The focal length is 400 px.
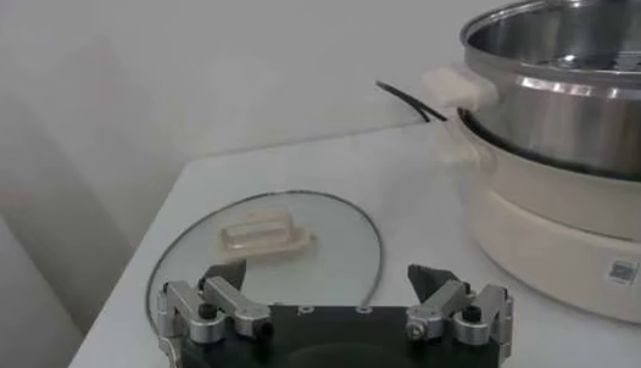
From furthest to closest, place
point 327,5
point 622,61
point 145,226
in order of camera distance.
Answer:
point 145,226, point 327,5, point 622,61

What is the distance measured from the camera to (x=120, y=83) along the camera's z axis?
2.221ft

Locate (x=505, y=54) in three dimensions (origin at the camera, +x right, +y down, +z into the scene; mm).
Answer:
(200, -141, 436)

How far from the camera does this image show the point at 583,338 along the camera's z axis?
33.5 centimetres

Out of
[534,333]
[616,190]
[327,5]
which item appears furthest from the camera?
[327,5]

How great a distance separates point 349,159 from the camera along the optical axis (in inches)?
25.84

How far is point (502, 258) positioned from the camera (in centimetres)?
38.4

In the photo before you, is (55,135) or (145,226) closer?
(55,135)

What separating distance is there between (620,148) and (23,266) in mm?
888

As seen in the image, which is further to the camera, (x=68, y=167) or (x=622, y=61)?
(x=68, y=167)

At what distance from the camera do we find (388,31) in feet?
2.081

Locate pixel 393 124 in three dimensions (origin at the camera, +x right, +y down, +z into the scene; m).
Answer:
(0.129, -0.106, 0.722)

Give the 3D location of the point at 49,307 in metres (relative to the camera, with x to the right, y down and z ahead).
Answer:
(-0.530, 0.241, 0.763)

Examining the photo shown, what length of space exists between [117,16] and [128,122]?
18.5 cm

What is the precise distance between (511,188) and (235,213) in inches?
14.25

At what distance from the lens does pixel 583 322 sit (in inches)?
13.61

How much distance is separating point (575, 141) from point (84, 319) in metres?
1.132

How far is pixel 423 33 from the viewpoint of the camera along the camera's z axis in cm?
63.7

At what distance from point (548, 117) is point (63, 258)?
0.990 m

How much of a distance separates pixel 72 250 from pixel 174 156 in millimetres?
368

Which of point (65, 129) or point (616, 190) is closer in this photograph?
point (616, 190)

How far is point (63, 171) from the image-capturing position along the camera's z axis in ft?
2.526

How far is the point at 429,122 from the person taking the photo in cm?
72.0
